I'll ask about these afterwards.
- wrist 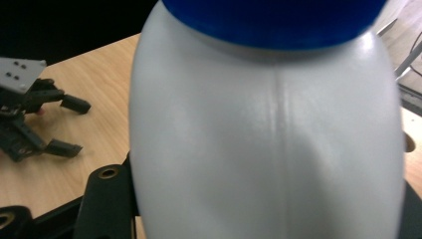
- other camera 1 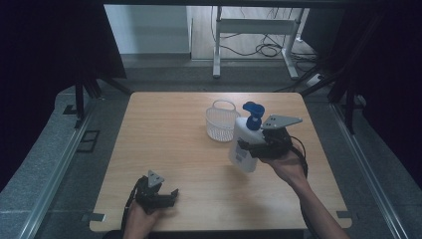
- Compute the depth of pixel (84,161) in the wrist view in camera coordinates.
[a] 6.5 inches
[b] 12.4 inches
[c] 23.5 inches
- b
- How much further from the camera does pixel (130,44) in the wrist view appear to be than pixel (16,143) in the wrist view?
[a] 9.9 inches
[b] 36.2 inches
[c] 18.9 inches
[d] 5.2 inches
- a
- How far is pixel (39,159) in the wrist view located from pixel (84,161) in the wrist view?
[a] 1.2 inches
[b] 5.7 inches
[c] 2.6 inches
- c
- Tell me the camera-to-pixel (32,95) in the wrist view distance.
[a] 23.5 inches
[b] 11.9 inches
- b
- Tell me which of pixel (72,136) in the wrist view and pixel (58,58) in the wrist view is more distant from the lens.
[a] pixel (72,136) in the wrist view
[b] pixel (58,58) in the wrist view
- b
